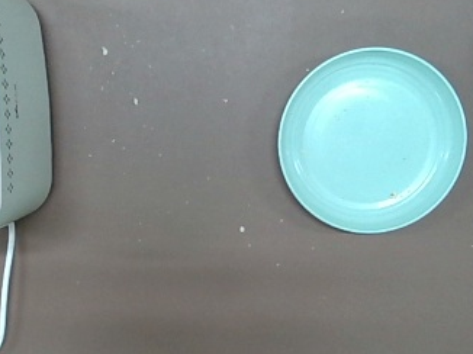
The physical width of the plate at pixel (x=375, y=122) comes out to 8 inches.
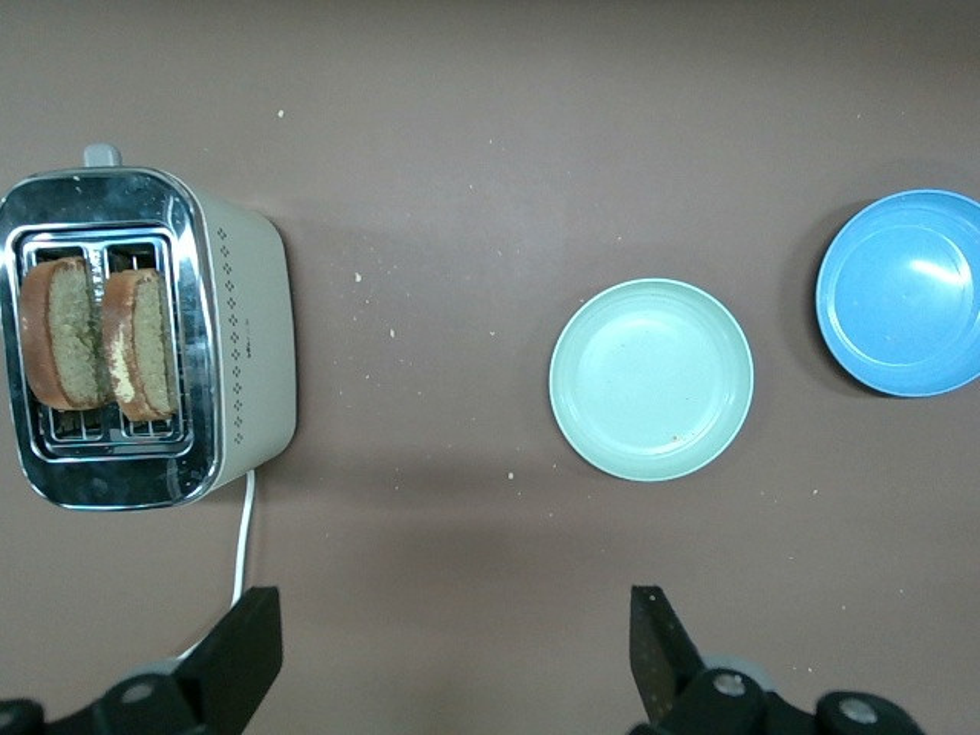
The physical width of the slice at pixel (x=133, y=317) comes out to 2 inches.
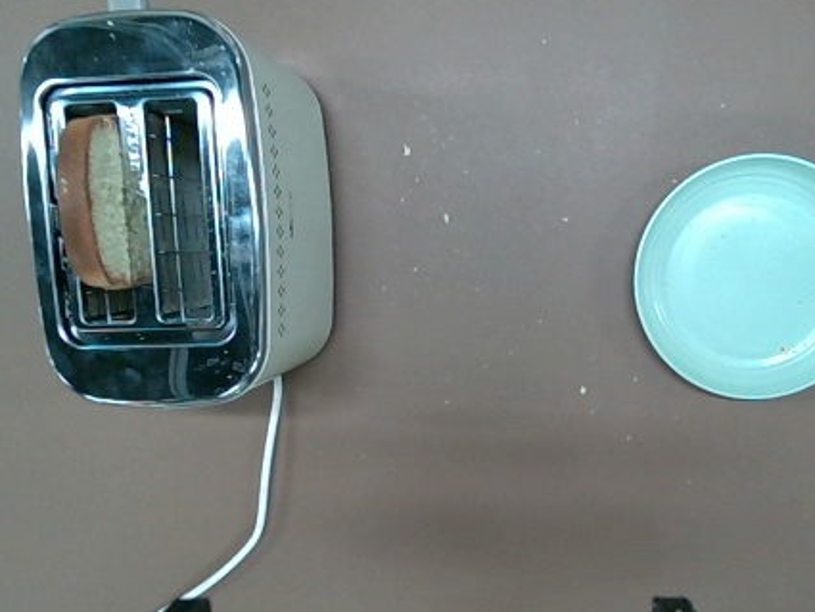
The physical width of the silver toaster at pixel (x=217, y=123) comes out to 8 inches.
